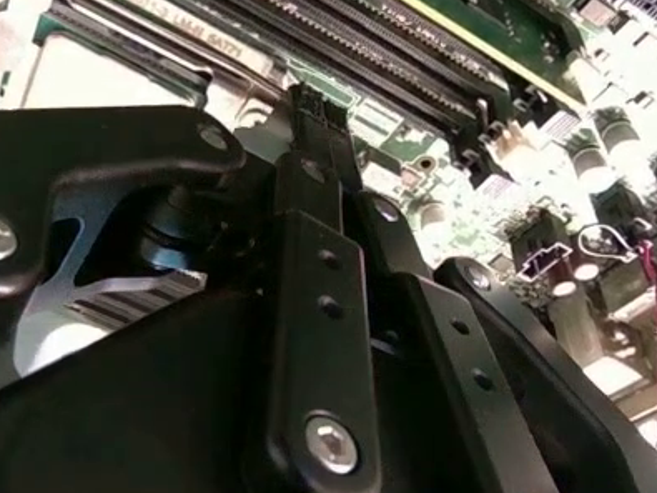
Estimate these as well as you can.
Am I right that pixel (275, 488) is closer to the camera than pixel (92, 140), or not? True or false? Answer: true
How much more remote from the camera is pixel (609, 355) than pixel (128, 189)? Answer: around 89 millimetres
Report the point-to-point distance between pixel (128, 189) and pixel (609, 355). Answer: around 145 millimetres
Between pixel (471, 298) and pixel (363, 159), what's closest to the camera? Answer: pixel (471, 298)
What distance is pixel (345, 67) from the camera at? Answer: around 158 millimetres
